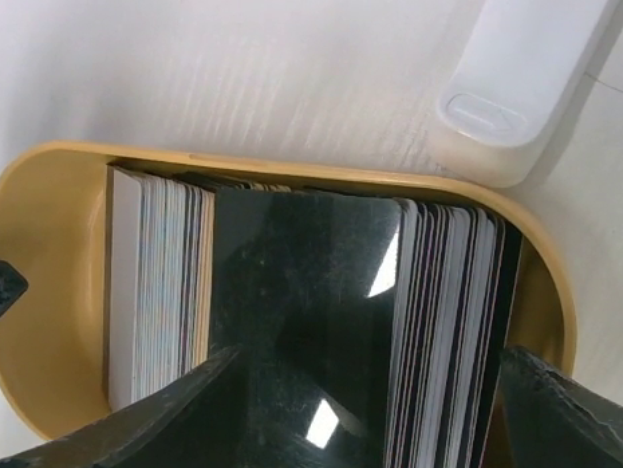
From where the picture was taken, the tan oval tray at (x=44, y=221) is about 204mm away.
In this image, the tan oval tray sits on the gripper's left.
